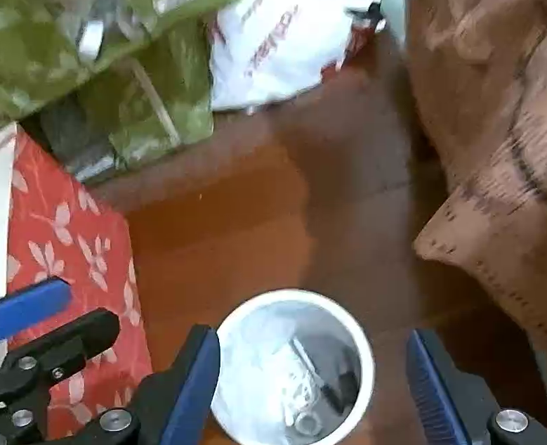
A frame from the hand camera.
Query: Is the spot at column 63, row 283 at a shallower depth than the spot at column 501, row 14? Answer in JSON.
Result: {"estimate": true}
Query: In terms of distance from the camera, does the spot at column 534, row 65 exceed the spot at column 405, row 315? Answer in JSON.
Result: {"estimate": false}
Query: The spot at column 110, row 304: less than 1.3 m from camera? Answer in JSON.
Result: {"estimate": true}
Query: The spot at column 110, row 304 and the spot at column 354, row 183: distance? Give it in m. Answer in JSON.
Result: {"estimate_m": 0.442}
Query: How far away from the viewer does the spot at column 209, row 364 sit? Give it in m. Answer in JSON.
Result: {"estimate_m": 0.107}
